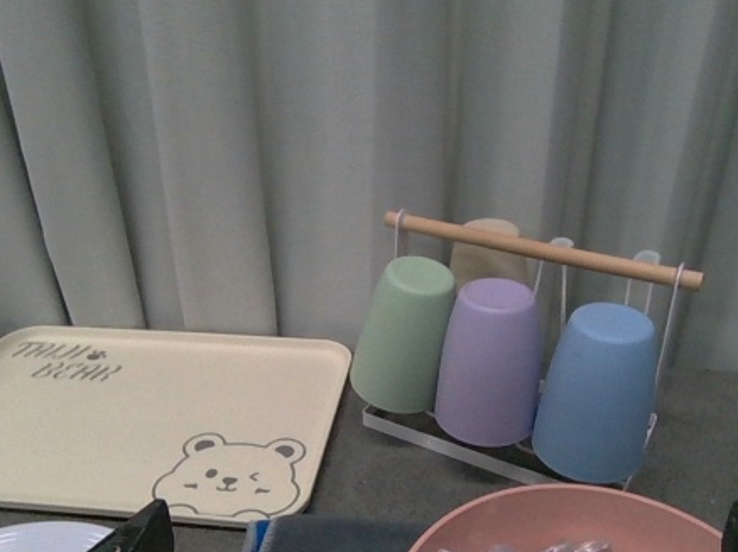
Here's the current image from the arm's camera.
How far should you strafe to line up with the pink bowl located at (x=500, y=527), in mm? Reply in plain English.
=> 60 millimetres right, roughly.
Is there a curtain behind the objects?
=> Yes, a pale curtain hangs behind them.
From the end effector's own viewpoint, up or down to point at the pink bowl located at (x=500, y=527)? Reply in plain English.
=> Down, toward the pink bowl located at (x=500, y=527).
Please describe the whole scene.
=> A dark grey surface in front of a pale grey-green curtain holds a cream tray with a cartoon bear and a rack of upside-down cups in pastel colours. Along the bottom edge there are a pink bowl, a dark grey cloth and part of a white dish. Black gripper fingers show at the lower left and right.
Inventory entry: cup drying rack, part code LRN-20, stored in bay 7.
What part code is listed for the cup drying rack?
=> The part code listed is LRN-20.
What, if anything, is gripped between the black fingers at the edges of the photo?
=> Nothing that can be seen
